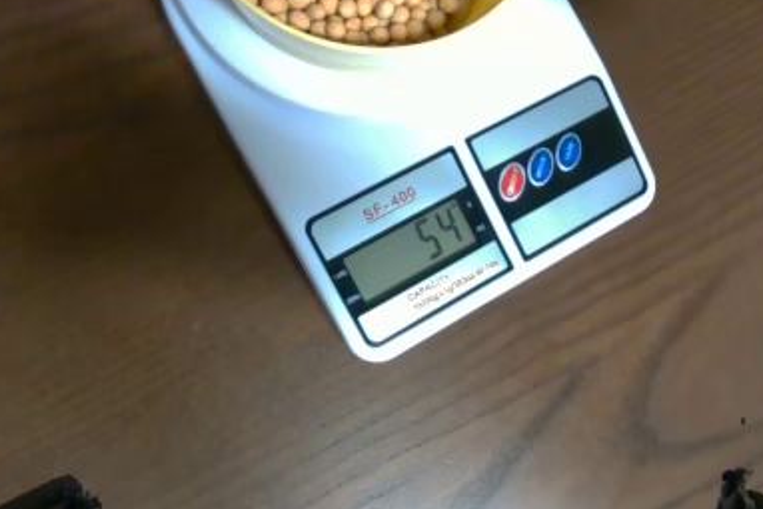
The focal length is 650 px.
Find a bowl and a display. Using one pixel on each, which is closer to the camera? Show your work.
Bowl: at (340, 56), depth: about 20.9 cm
Display: at (434, 236), depth: about 25.5 cm
Depths: 20.9 < 25.5
Closer to the camera: bowl
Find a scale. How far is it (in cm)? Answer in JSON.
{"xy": [448, 166], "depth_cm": 25.5}
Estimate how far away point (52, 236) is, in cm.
24.4
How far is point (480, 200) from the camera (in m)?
0.259
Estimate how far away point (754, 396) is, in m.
0.298
